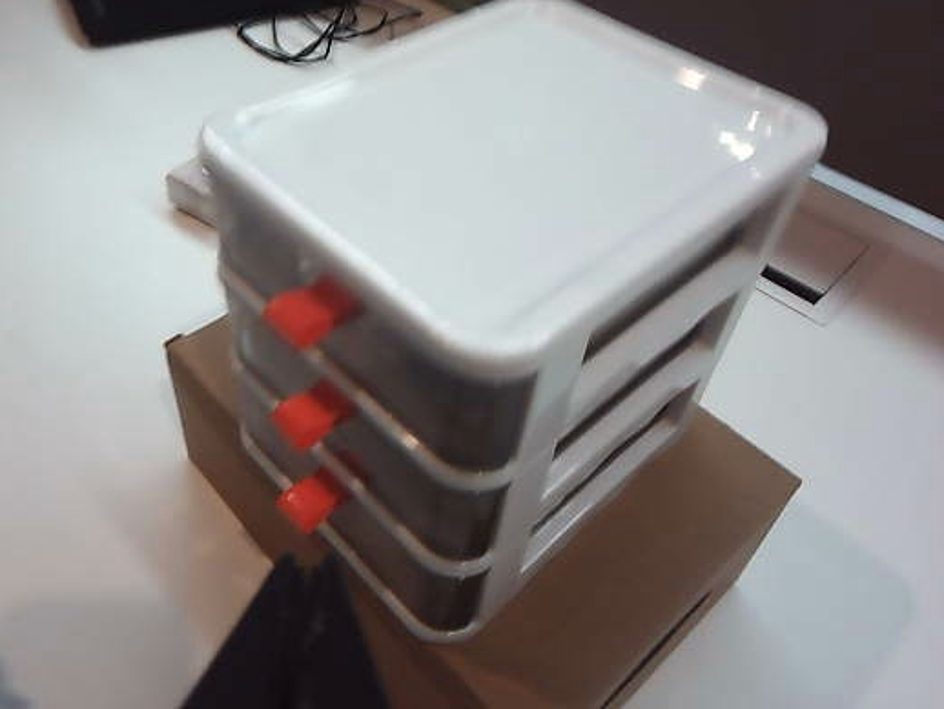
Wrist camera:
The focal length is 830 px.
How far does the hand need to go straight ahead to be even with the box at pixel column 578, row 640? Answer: 123 mm
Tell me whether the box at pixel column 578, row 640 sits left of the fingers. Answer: nope
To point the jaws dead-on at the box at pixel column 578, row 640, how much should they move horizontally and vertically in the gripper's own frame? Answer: 74 mm to the right / 187 mm down
